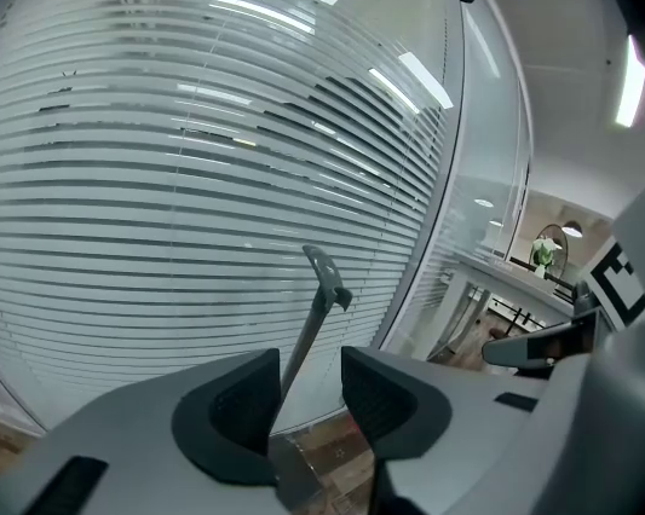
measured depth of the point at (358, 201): 0.32 metres.
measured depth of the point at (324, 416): 0.60 metres.
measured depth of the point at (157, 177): 0.16 metres.
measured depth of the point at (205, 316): 0.24 metres.
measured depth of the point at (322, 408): 0.57 metres.
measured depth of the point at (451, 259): 0.57 metres.
